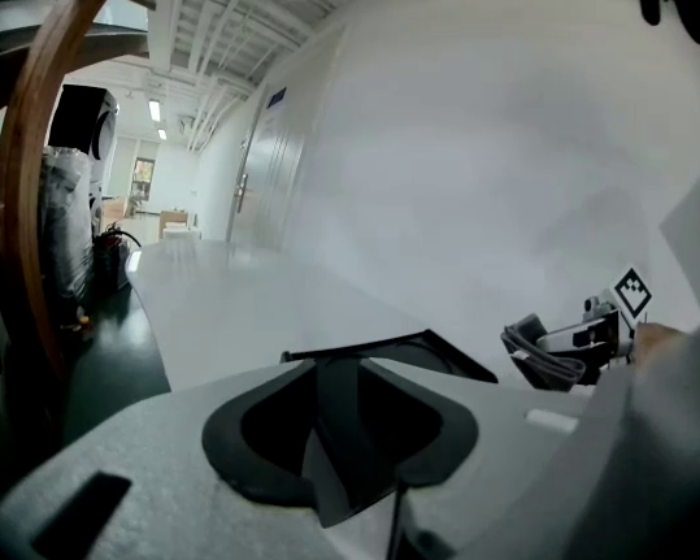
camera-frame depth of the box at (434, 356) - 27 centimetres
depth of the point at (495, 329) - 40 centimetres
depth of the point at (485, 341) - 41 centimetres
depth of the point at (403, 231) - 55 centimetres
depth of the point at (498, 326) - 40 centimetres
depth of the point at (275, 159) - 107 centimetres
